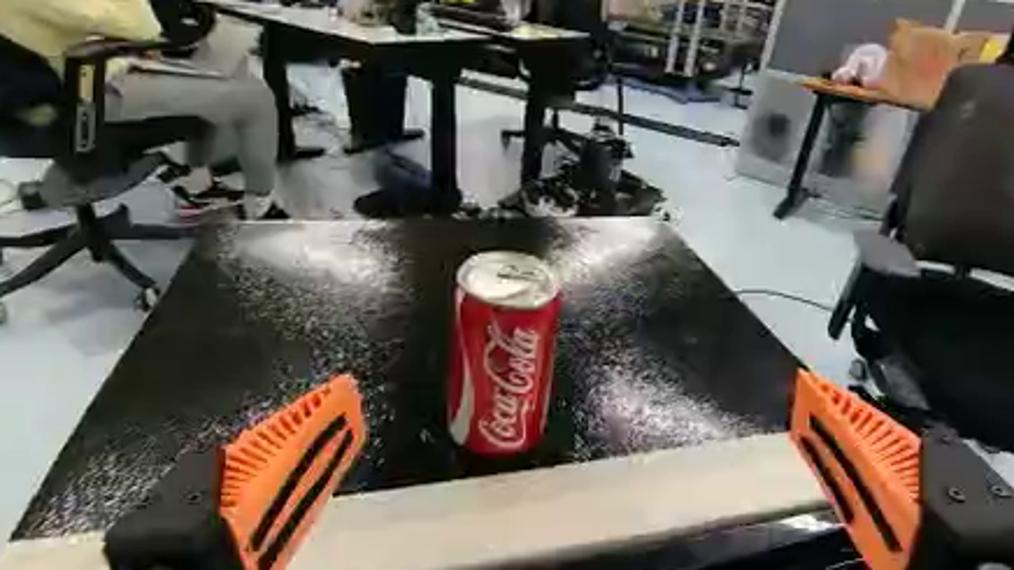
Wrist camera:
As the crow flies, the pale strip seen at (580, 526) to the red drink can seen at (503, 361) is 9.2 centimetres.
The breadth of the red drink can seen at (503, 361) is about 5.3 centimetres.
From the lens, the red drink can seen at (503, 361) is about 29.0 centimetres away.
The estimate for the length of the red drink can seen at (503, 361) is 11.6 centimetres.
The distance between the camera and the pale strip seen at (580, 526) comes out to 28.1 centimetres.
